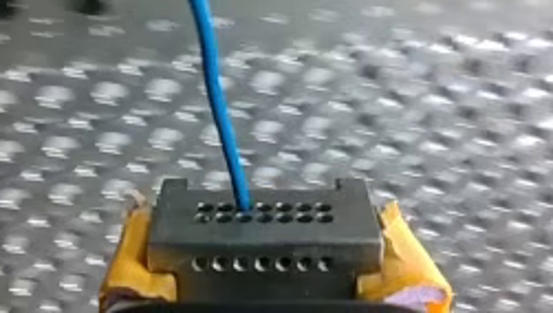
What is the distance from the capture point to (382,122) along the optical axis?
0.871 feet

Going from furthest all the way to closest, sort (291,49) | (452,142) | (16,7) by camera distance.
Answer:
(452,142) > (291,49) > (16,7)

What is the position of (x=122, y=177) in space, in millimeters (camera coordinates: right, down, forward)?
(-61, 8, 259)

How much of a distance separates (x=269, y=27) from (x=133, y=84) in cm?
5.5

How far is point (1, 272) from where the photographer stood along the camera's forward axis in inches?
10.51

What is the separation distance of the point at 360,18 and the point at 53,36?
11.2 cm

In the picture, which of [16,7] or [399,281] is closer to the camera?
[399,281]

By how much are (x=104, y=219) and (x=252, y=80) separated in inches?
3.21

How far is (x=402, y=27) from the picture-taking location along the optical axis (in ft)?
0.82

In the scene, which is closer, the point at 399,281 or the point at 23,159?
the point at 399,281

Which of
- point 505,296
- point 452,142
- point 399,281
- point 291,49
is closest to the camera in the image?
point 399,281

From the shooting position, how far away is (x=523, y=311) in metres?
0.31

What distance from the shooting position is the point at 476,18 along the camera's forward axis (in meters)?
0.25

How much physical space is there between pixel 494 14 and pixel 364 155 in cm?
7.3

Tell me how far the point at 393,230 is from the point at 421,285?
0.052 ft

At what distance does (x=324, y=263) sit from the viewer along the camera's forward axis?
127 millimetres

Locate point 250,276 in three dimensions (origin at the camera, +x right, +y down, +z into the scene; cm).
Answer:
(-0.5, 2.3, 12.7)

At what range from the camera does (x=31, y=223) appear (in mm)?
261

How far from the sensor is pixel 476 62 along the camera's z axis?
261mm

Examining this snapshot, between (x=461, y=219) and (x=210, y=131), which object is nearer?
(x=210, y=131)

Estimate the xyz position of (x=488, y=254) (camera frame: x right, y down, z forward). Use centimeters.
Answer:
(9.3, 4.3, 29.7)

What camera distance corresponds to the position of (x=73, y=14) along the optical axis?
9.14 inches

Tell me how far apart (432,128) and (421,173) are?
2.0cm
